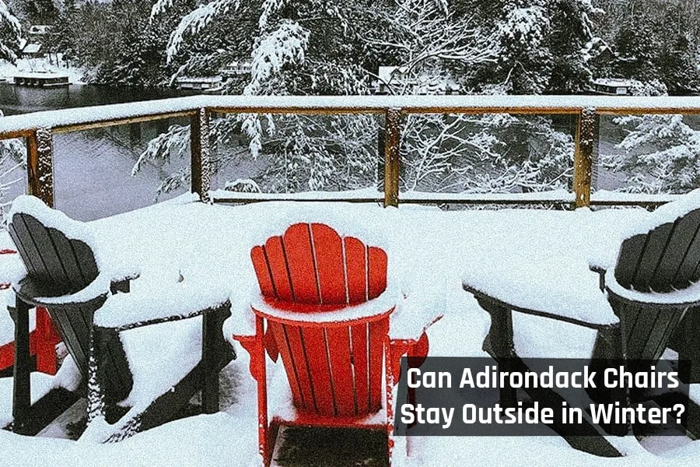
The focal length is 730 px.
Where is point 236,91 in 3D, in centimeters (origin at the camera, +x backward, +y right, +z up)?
(-996, -155, 193)

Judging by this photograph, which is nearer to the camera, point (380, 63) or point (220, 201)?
point (220, 201)

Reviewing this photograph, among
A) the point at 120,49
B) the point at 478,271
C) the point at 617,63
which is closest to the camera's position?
the point at 478,271

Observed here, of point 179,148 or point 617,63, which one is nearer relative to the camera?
point 179,148

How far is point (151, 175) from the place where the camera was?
17.4 meters

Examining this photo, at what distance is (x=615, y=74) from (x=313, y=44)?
615 cm

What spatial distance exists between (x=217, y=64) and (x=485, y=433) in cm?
845

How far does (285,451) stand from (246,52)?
8.18 meters

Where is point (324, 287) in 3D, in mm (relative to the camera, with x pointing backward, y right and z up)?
(-2100, -72, -155)

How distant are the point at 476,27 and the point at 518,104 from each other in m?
6.09

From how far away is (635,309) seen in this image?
2484 mm

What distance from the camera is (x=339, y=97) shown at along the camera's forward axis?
18.7ft

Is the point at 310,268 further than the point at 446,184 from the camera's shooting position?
No

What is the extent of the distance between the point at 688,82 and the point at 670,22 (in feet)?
3.87

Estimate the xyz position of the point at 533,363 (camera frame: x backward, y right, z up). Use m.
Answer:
(-2.63, 0.66, -0.46)

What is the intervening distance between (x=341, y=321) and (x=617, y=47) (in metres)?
12.2

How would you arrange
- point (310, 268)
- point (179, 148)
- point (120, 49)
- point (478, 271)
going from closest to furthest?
point (310, 268)
point (478, 271)
point (179, 148)
point (120, 49)

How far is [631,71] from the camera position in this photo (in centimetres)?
1288

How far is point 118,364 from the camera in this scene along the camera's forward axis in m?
2.52

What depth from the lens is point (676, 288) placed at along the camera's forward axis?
245cm

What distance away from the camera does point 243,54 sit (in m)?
9.90

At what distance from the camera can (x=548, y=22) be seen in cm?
1116

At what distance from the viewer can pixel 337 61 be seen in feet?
32.0
